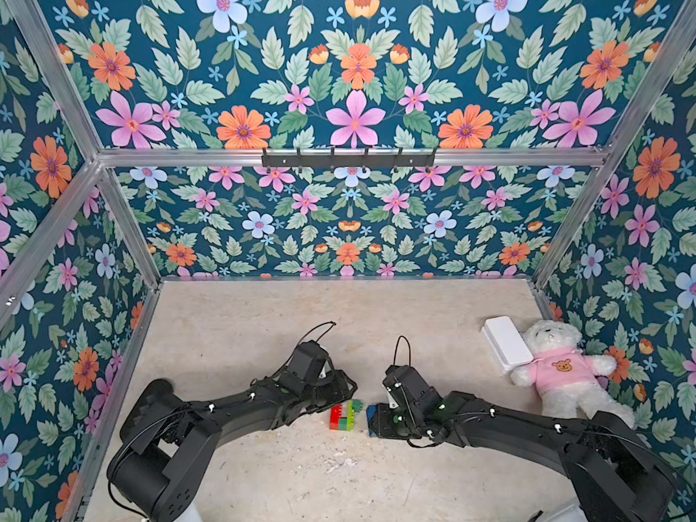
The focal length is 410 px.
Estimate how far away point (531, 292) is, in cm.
120.6
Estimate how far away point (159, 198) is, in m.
1.05
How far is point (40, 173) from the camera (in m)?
0.80
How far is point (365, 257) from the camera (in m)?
1.21
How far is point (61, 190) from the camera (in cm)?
85.4
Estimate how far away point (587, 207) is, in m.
1.04
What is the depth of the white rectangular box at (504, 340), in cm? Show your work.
Edge pixels: (490, 317), (518, 364)
Actual size ≈ 13.9 cm
Size in the image = sqrt((518 - 490)^2 + (364 - 317)^2) = 55 px
Distance = focal length * actual size / size in the image = 410 * 13.9 / 55 = 103.6 cm
